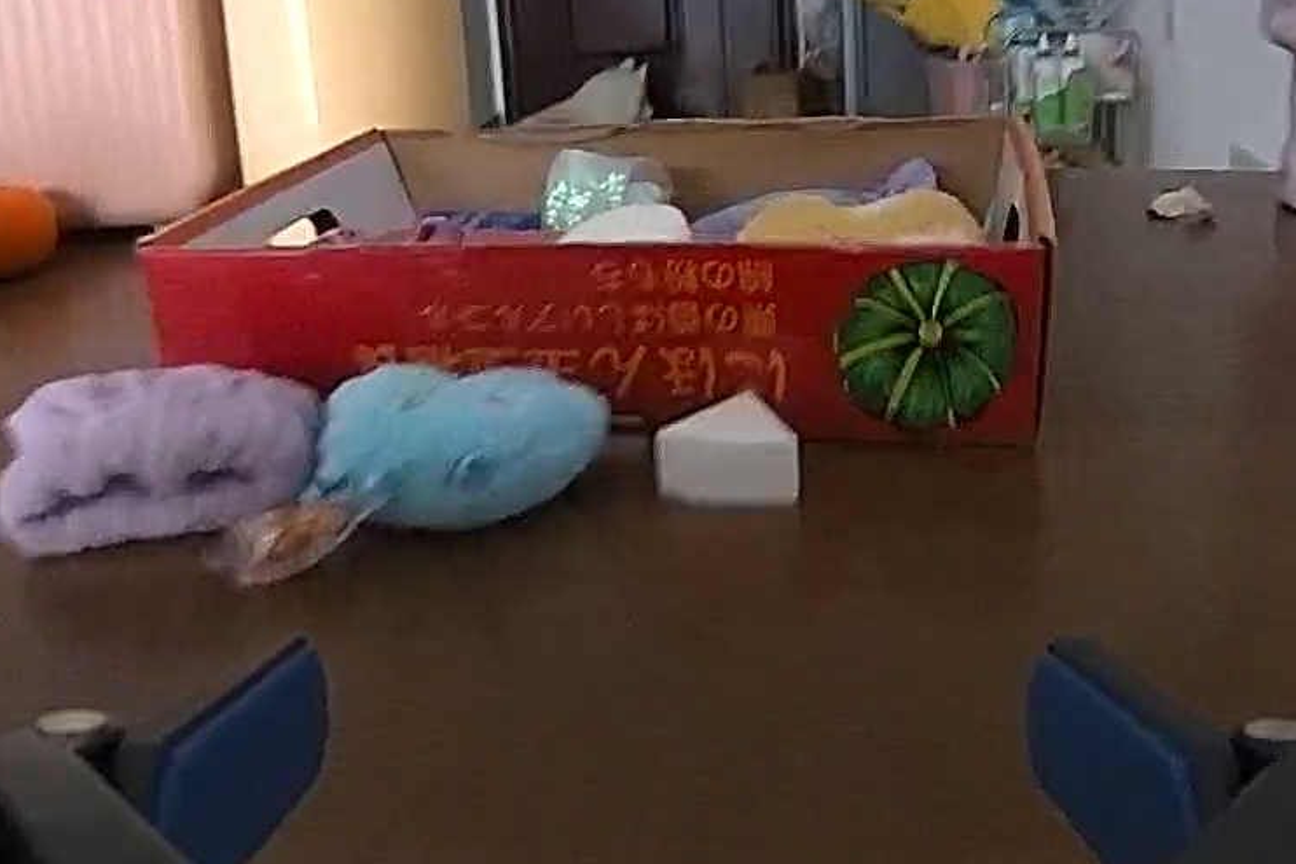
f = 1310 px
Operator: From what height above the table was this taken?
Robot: 7.3 inches.
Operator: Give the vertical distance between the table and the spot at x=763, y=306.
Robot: 1.9 inches.
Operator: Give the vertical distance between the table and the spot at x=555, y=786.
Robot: 0.0 inches.
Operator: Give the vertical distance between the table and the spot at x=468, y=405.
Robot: 1.5 inches.
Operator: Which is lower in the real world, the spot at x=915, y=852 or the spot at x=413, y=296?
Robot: The spot at x=915, y=852.
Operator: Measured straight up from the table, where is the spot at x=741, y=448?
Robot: 0.7 inches.
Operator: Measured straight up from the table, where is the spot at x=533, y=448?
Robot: 1.0 inches.
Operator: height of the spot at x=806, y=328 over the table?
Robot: 1.7 inches.
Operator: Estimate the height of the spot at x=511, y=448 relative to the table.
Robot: 1.1 inches.
